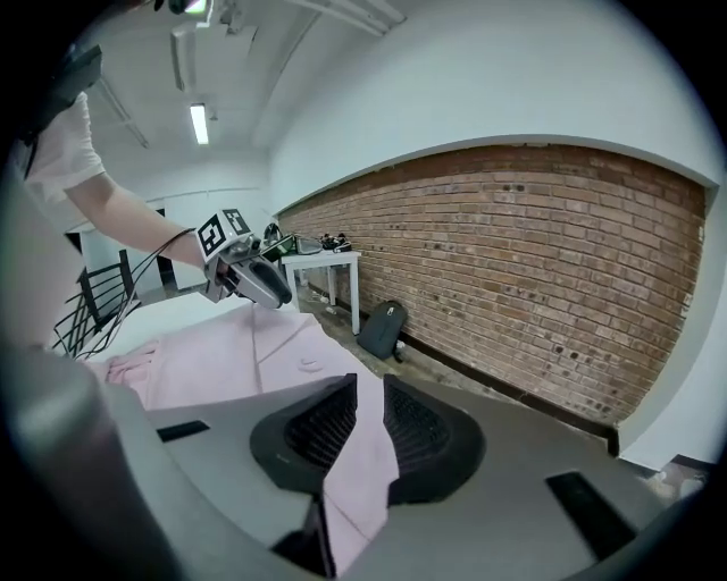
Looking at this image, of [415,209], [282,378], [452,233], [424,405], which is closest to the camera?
[424,405]

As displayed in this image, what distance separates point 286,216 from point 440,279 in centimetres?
327.9

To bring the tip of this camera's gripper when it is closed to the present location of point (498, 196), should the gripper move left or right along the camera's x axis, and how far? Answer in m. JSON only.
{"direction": "right", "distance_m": 0.676}

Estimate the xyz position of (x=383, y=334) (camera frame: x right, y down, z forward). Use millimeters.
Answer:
(122, 312, 1285)

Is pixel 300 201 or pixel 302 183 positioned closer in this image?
pixel 302 183

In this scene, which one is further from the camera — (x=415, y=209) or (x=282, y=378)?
(x=415, y=209)

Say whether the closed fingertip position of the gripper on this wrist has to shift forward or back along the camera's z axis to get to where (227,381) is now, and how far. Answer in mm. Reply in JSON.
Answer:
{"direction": "forward", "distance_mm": 58}

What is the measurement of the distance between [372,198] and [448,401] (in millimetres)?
1535

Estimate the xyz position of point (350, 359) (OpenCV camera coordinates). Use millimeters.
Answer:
(-23, 89, 223)

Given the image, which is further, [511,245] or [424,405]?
[511,245]

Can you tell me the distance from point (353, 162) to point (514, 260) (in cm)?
135.0

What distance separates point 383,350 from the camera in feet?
4.142

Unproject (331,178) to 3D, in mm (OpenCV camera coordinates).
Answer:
(-359, -1141, 1490)

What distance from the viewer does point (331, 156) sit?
1397 millimetres

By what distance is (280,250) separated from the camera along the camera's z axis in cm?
119.3

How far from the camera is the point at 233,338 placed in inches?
9.78

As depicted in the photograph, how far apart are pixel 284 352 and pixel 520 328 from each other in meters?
1.085

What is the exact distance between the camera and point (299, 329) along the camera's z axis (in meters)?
0.284

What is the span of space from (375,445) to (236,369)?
0.199 metres

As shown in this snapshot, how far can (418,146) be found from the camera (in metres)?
0.797

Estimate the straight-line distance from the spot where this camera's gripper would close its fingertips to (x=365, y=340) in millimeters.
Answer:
1297

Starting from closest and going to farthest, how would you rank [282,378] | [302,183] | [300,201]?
1. [282,378]
2. [302,183]
3. [300,201]

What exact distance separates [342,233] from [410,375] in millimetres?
1501

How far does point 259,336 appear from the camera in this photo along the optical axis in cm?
25.8

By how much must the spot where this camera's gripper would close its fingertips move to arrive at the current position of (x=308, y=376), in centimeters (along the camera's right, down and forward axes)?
(-6.4, 4.6, 8.2)

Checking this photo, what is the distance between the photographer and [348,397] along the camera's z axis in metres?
0.095

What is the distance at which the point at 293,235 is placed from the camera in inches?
47.71
